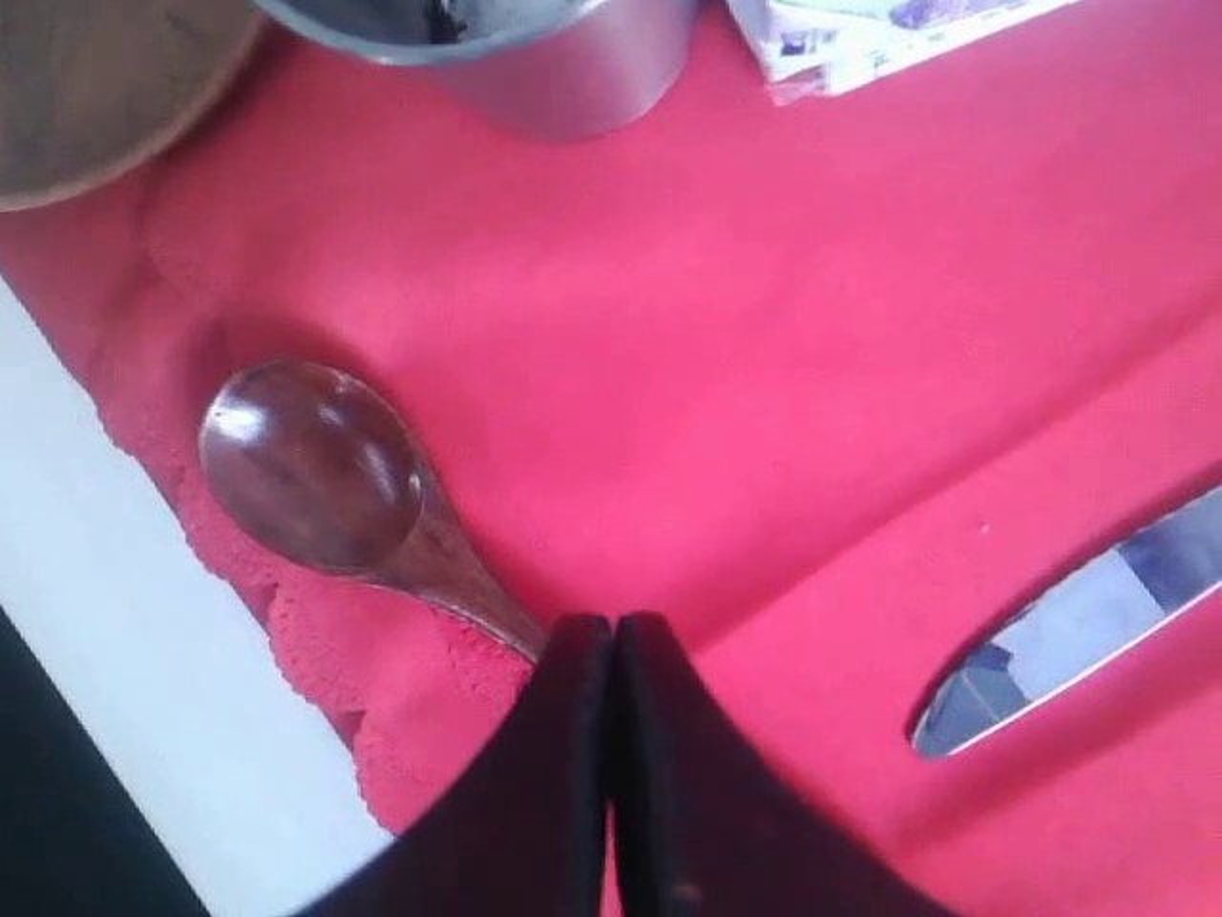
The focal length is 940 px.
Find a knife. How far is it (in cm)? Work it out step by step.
Location: (1165, 568)
Edges: (1048, 588), (1101, 668)
Apparent span = √((1101 - 1048)² + (668 - 588)²) = 96 px
Real span ≈ 1.8 cm
Depth = focal length × real span / apparent span = 940 × 1.8 / 96 = 17.6 cm
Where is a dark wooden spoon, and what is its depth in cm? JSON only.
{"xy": [316, 467], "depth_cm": 20.1}
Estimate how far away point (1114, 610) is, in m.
0.184
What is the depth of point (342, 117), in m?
0.206
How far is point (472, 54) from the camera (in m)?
0.121
